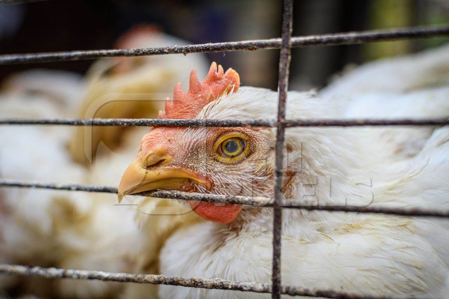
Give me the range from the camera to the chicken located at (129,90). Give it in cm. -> Approximately 23.8 cm.
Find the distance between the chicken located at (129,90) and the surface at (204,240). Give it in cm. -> Approximately 12.4 cm.
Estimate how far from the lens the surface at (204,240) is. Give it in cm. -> Approximately 14.2 cm.
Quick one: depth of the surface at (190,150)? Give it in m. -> Approximately 0.134 m.
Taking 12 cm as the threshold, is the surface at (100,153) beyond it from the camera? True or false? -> True.
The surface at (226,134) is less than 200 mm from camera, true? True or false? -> True.
